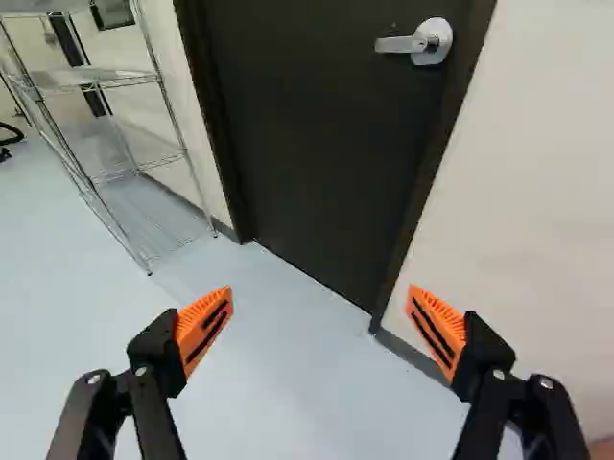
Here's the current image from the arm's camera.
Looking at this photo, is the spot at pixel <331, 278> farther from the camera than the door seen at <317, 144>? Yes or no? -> Yes
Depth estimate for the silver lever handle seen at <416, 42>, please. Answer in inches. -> About 17.6 in
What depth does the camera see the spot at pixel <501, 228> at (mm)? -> About 504 mm
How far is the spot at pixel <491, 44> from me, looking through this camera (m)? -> About 0.376 m
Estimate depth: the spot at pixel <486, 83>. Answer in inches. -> About 16.0 in
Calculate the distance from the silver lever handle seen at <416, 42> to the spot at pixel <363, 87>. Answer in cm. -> About 15.8 cm
